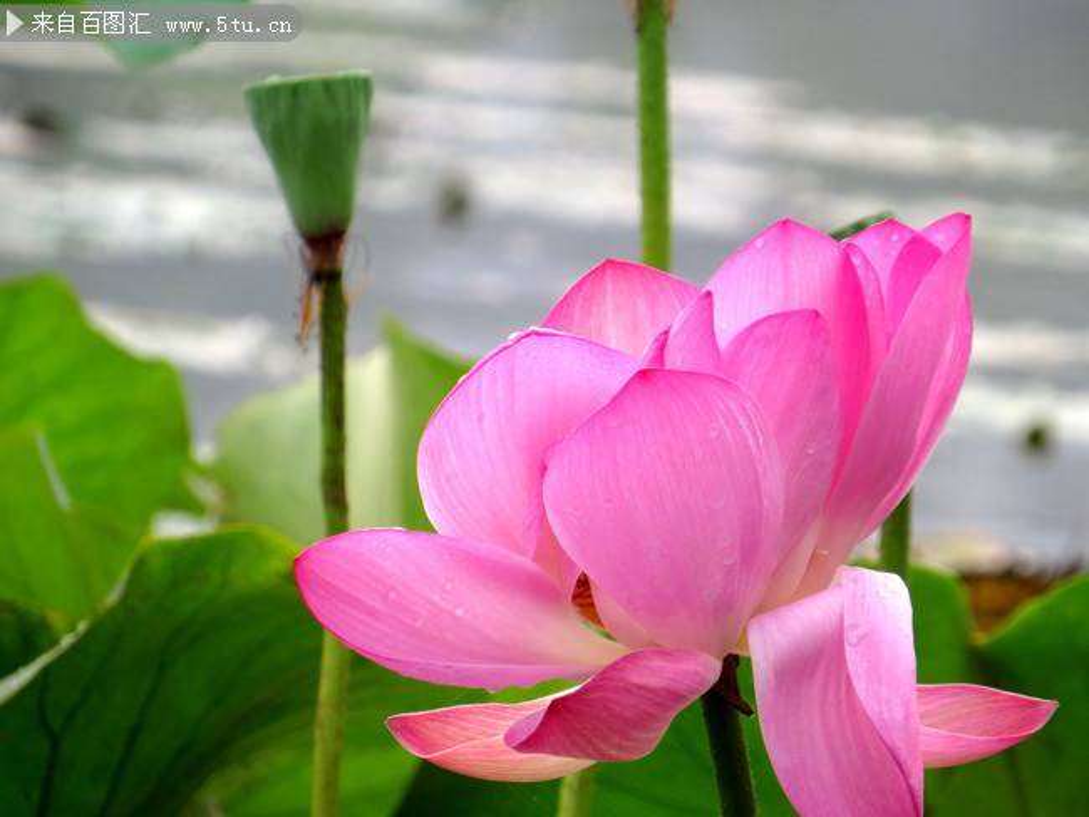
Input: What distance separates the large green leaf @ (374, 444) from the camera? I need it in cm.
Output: Roughly 131.4 centimeters
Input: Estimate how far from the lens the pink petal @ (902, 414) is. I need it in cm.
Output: Roughly 63.8 centimeters
